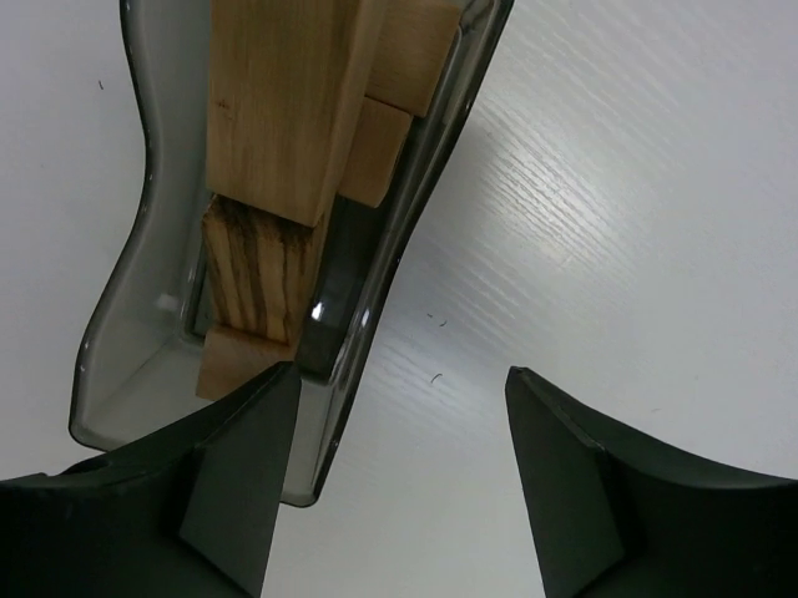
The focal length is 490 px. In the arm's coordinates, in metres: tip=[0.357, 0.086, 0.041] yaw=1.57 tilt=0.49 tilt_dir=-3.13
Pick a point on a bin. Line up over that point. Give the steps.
Bin: pixel (387, 262)
Where the gripper would land: (401, 308)
Offset right in the image ≈ -0.006 m
Offset up in the image ≈ 0.020 m
Image right, in the arm's axes = (cos(yaw), sin(yaw)) = (cos(1.57), sin(1.57)) = (0.001, 1.000)
Image up, in the arm's axes = (-sin(yaw), cos(yaw)) = (-1.000, 0.001)
Move = offset right × image right + offset up × image up = -0.006 × (0.001, 1.000) + 0.020 × (-1.000, 0.001) = (-0.020, -0.006) m
New position = tip + move = (0.357, 0.086) + (-0.020, -0.006) = (0.337, 0.080) m
Length of the move = √((-0.020)² + (-0.006)²) = 0.021 m
Lined up already (within 0.02 m)? 0.021 ≥ 0.02, so no
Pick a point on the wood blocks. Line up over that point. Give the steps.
Wood blocks: pixel (281, 112)
Where the gripper would land: (401, 308)
Offset right in the image ≈ -0.024 m
Offset up in the image ≈ 0.074 m
Image right, in the arm's axes = (cos(yaw), sin(yaw)) = (cos(1.57), sin(1.57)) = (0.001, 1.000)
Image up, in the arm's axes = (-sin(yaw), cos(yaw)) = (-1.000, 0.001)
Move = offset right × image right + offset up × image up = -0.024 × (0.001, 1.000) + 0.074 × (-1.000, 0.001) = (-0.074, -0.024) m
New position = tip + move = (0.357, 0.086) + (-0.074, -0.024) = (0.283, 0.062) m
Length of the move = √((-0.074)² + (-0.024)²) = 0.078 m
Lined up already (within 0.02 m)? 0.078 ≥ 0.02, so no
